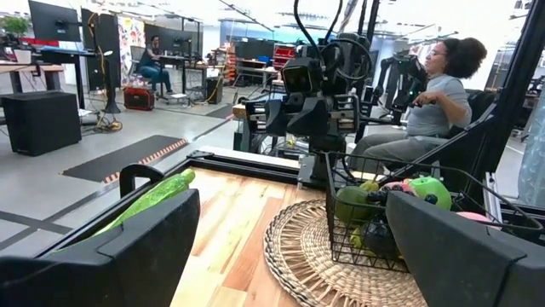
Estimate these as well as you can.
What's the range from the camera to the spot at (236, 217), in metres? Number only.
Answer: 0.55
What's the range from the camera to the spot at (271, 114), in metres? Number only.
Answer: 0.44
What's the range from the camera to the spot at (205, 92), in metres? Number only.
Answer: 5.57
